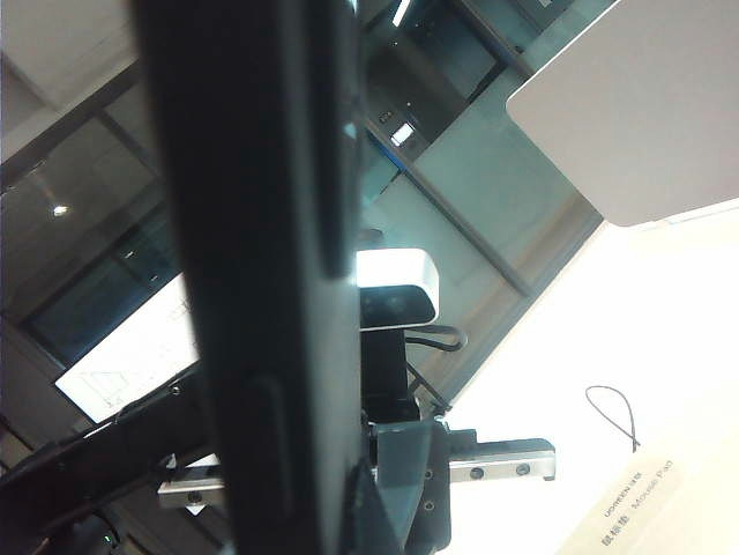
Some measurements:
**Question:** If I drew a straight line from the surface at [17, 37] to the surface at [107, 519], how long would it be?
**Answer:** roughly 243.0 centimeters

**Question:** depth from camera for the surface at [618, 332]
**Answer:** roughly 75.7 centimeters

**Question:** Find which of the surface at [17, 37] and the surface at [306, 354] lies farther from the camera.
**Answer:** the surface at [17, 37]

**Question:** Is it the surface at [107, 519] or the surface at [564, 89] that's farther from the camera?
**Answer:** the surface at [564, 89]

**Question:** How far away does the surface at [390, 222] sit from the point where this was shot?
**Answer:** roughly 323.5 centimeters

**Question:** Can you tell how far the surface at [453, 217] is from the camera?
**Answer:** roughly 326.7 centimeters

